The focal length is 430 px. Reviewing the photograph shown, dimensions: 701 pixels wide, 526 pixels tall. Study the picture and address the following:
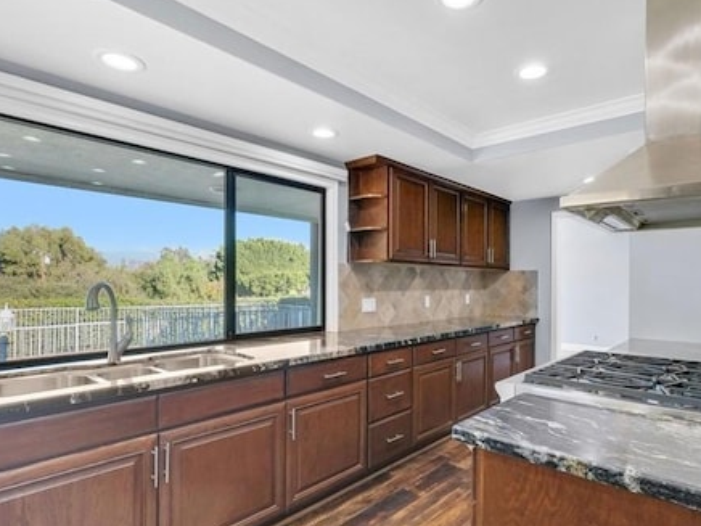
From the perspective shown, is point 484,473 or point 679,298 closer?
point 484,473

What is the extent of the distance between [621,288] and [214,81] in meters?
4.54

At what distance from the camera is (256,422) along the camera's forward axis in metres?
2.11

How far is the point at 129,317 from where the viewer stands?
8.24 feet

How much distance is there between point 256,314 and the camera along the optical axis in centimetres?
304

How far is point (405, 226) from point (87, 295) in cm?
215

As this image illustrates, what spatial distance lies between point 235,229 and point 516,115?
1.98 metres

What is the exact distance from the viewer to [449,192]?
12.8 feet

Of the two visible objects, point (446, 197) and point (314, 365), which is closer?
point (314, 365)

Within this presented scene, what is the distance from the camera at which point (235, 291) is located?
2900mm

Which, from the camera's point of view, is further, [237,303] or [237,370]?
[237,303]

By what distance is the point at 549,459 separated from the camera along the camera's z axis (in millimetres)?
954

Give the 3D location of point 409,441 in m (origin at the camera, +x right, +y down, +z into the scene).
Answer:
(0.43, 1.28, 3.00)

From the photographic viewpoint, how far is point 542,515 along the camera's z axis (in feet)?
3.26

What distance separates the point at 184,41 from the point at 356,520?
239cm

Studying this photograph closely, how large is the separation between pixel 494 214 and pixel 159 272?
3357 mm

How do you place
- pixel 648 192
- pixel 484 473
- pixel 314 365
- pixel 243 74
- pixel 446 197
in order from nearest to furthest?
pixel 484 473 → pixel 648 192 → pixel 243 74 → pixel 314 365 → pixel 446 197

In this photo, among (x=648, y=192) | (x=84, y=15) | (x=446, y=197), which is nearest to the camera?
(x=648, y=192)

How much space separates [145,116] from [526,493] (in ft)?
7.82

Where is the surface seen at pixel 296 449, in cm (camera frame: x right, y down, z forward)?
(-28, 99, 227)

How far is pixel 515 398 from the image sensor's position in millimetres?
1452

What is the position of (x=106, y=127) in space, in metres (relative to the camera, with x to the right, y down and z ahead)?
(-1.20, -0.66, 2.29)

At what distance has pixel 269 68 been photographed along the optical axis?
2.00m
